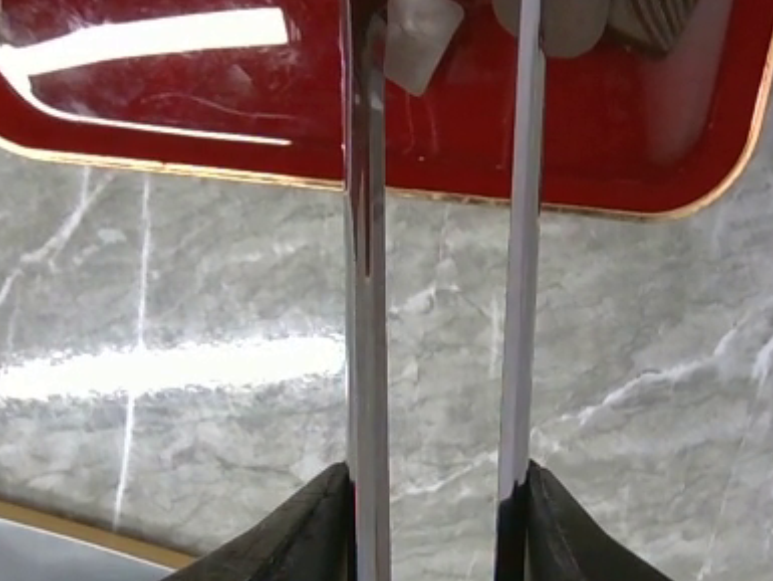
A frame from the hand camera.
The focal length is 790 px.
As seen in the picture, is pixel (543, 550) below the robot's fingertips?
yes

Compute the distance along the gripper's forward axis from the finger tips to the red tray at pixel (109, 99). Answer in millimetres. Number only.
143

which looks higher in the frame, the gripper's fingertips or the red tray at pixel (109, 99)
the red tray at pixel (109, 99)

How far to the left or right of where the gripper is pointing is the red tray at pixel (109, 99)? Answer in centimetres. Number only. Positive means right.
-10.7

